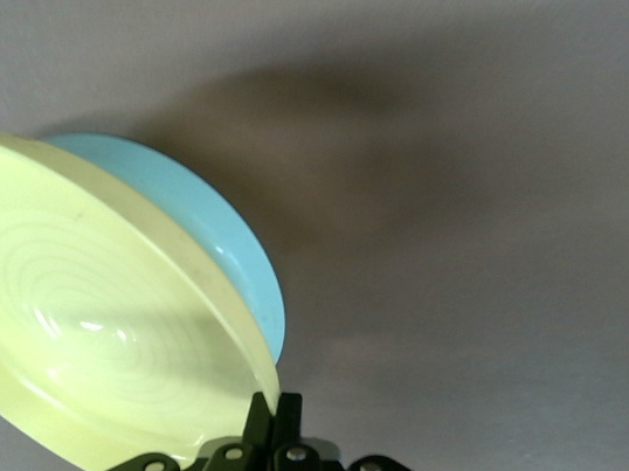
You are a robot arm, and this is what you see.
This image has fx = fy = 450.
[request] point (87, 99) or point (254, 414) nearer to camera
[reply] Point (254, 414)
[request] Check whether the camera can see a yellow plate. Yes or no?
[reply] Yes
